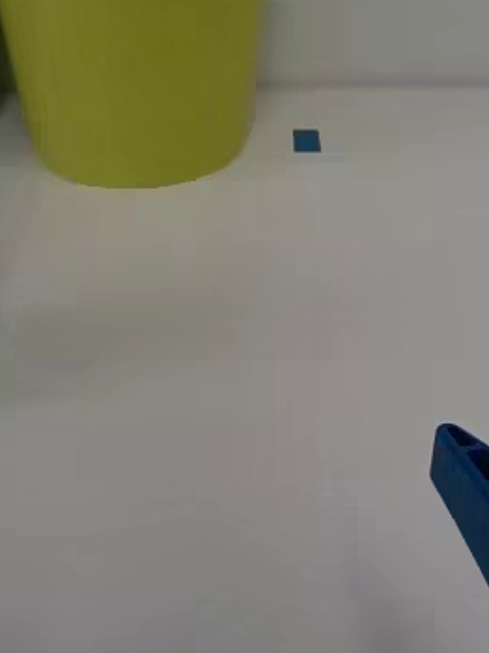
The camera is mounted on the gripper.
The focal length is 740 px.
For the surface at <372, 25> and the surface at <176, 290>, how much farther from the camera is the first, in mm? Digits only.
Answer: 195
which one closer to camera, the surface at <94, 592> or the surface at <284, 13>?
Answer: surface at <94, 592>
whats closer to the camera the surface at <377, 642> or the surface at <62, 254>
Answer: surface at <377, 642>
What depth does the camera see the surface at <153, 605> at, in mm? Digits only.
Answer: 250
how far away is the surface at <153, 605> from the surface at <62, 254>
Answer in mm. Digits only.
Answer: 219
